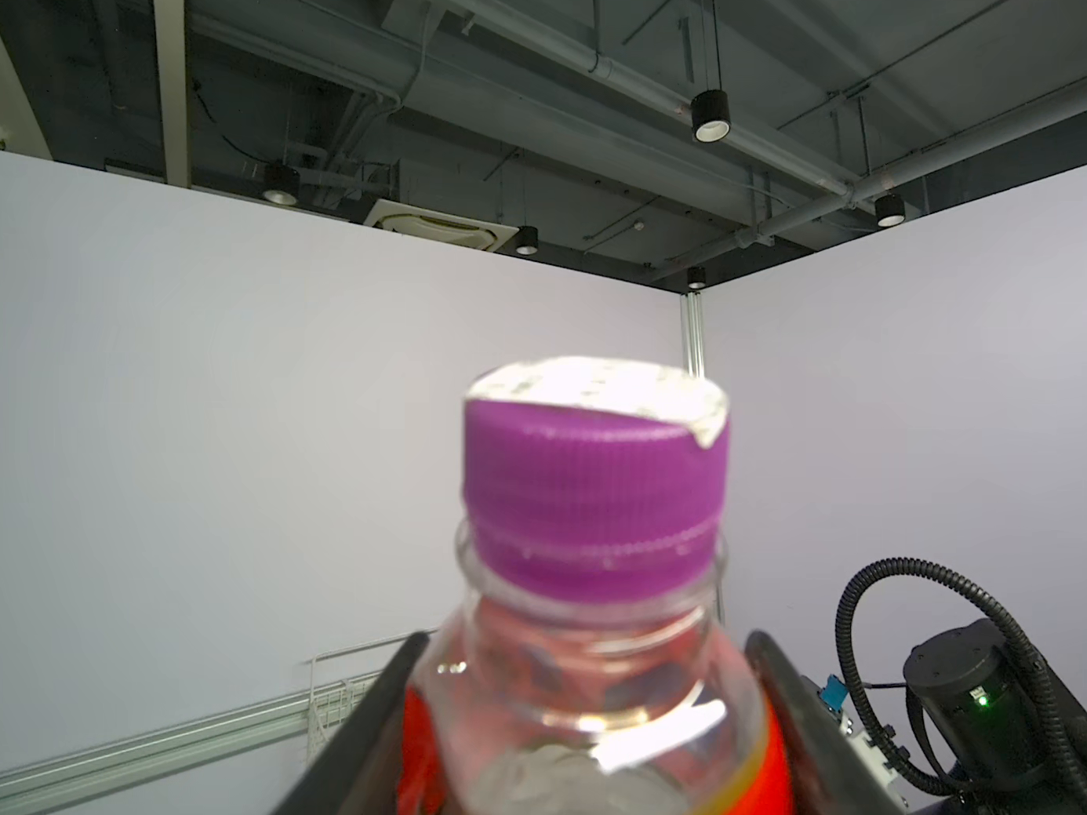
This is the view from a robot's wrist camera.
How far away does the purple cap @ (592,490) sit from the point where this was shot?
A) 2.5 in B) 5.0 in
A) 2.5 in
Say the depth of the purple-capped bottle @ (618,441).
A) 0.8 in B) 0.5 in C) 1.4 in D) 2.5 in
D) 2.5 in
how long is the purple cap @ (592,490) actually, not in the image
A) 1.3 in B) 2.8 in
A) 1.3 in
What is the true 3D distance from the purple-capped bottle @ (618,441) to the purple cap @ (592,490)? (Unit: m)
0.006 m
